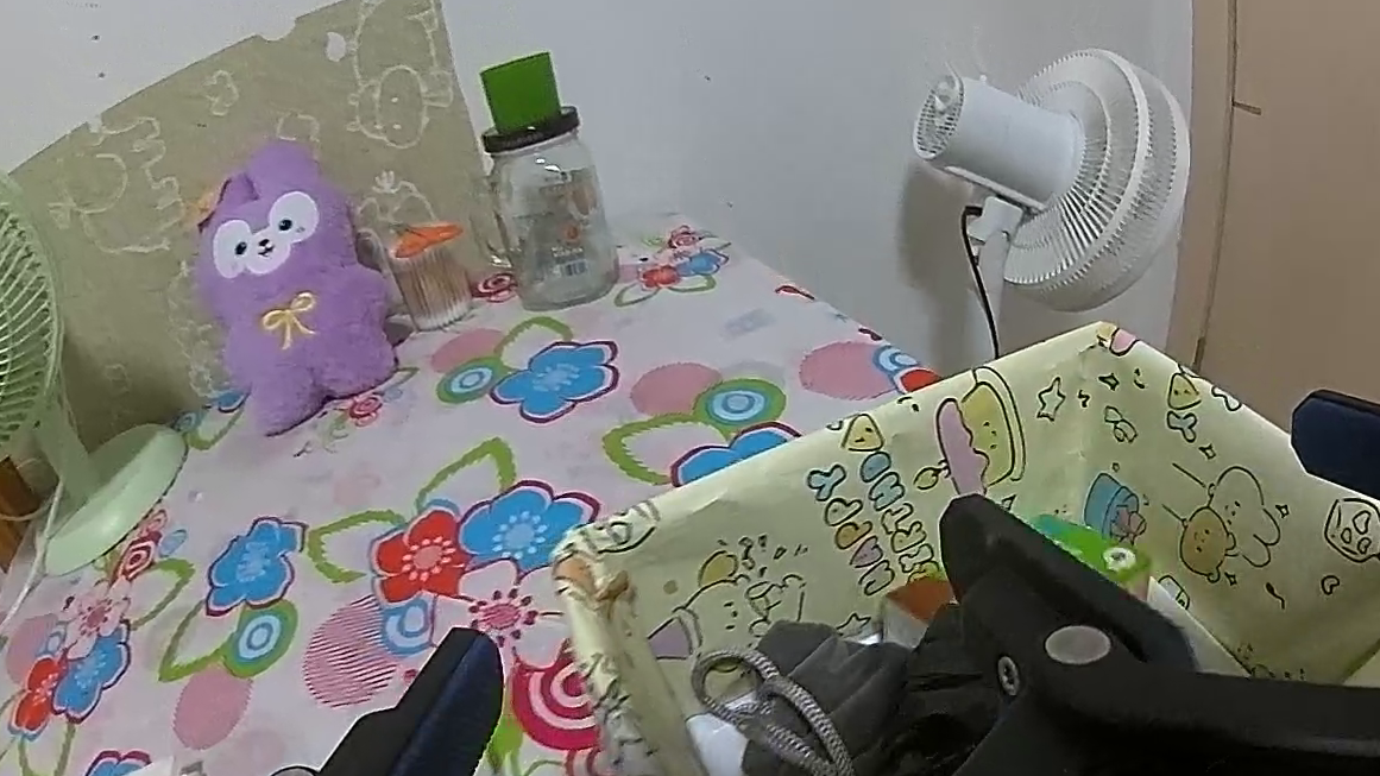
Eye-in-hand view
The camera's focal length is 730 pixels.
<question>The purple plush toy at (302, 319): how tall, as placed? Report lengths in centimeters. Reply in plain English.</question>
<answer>It's 16.4 cm tall.</answer>
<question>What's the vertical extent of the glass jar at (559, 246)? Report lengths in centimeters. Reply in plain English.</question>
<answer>I'd say 12.7 cm.</answer>
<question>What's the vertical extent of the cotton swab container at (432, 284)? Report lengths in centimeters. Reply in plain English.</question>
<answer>I'd say 8.1 cm.</answer>
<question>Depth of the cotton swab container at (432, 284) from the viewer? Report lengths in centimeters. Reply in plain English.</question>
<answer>53.3 cm, roughly.</answer>
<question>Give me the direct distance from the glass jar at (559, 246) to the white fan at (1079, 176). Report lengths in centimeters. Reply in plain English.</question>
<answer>approx 49.7 cm</answer>
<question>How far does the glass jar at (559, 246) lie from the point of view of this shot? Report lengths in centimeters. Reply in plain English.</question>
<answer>It's about 50.6 cm away.</answer>
